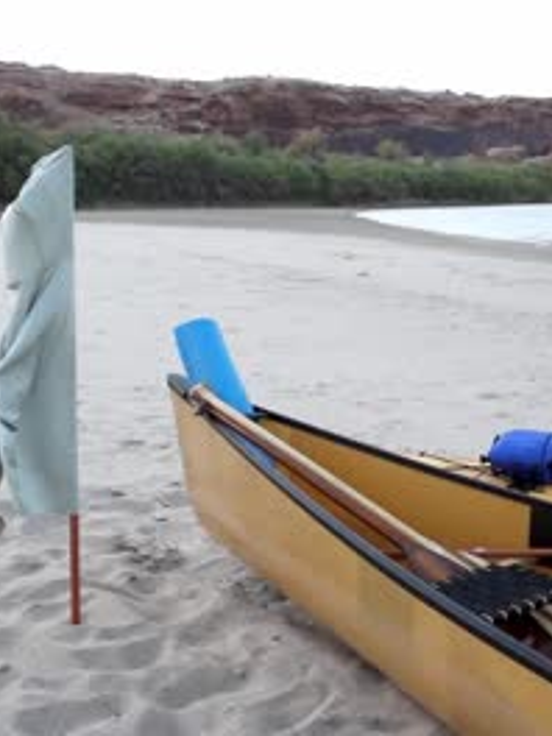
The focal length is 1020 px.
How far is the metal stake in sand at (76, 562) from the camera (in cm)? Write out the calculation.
Edge pixels: (73, 512), (76, 625)
True size ~ 34.7 cm
Apparent size = sqrt((76 - 73)**2 + (625 - 512)**2) = 113 px
Depth = focal length * true size / apparent size = 1020 * 34.7 / 113 = 313.2 cm
